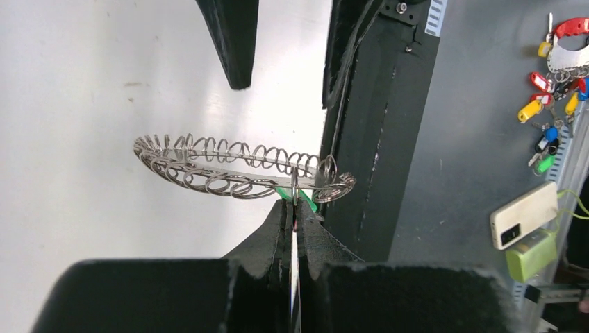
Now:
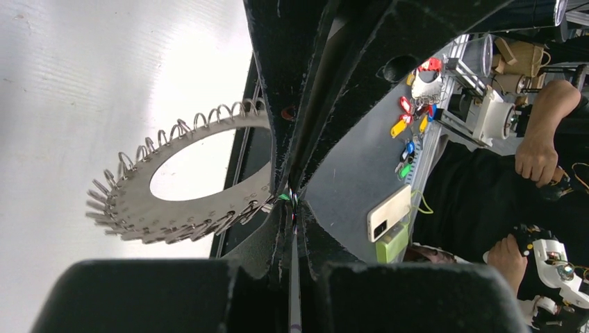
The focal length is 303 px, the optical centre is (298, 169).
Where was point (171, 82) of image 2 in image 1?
[264, 76]
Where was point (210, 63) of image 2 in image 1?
[298, 56]
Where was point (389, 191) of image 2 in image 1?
[521, 188]
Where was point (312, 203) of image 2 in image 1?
[415, 197]
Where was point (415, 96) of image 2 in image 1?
[554, 69]
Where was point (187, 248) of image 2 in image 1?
hidden
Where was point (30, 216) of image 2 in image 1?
[163, 189]
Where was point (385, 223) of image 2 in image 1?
[517, 227]
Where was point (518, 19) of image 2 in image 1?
out of view
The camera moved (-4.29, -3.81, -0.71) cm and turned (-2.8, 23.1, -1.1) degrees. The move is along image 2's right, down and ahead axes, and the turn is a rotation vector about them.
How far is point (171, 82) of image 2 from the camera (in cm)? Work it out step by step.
In image 1: (264, 76)
Lens distortion: small
With the camera's turn undone = (264, 76) rotated by (2.8, -23.1, 1.1) degrees = (127, 43)
Disparity in x = 127 - 171 = -44 px
Pixels from centre = 127 - 298 = -171 px
Depth = (focal length · move right - pixels from centre · move ahead) / disparity = (303 · (-4.29) - (-171) · (-0.71)) / (-44) = (-1299.87 - 121.41) / (-44) = -1421.28 / (-44) = 32.3 cm
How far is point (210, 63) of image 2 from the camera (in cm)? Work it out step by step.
In image 1: (298, 56)
Lens distortion: small
With the camera's turn undone = (298, 56) rotated by (2.8, -23.1, 1.1) degrees = (170, 27)
Disparity in x = 170 - 210 = -40 px
Pixels from centre = 170 - 298 = -128 px
Depth = (focal length · move right - pixels from centre · move ahead) / disparity = (303 · (-4.29) - (-128) · (-0.71)) / (-40) = (-1299.87 - 90.88) / (-40) = -1390.75 / (-40) = 34.8 cm
